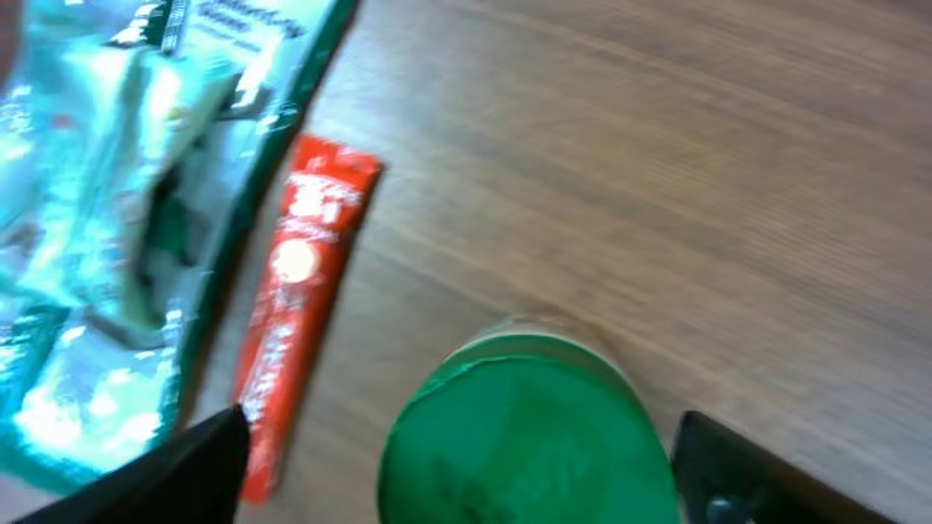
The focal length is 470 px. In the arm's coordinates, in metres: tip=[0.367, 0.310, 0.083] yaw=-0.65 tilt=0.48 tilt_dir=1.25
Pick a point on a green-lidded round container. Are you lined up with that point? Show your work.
Green-lidded round container: pixel (526, 435)
Going straight down, the gripper lands at: (465, 425)
Error right in the picture ~ 0.013 m
Error up in the picture ~ -0.002 m
Picture right, in the arm's axes = (cos(yaw), sin(yaw)) = (cos(-0.65), sin(-0.65)) = (0.796, -0.605)
Picture up, in the arm's axes = (-sin(yaw), cos(yaw)) = (0.605, 0.796)
Move = error right * picture right + error up * picture up = 0.013 * (0.796, -0.605) + (-0.002) * (0.605, 0.796) = (0.009, -0.009) m
Target = tip + move = (0.367, 0.310) + (0.009, -0.009) = (0.376, 0.301) m
Length of the move = sqrt(0.009**2 + (-0.009)**2) = 0.013 m
Lined up (within 0.02 m)? 0.013 < 0.02, so yes
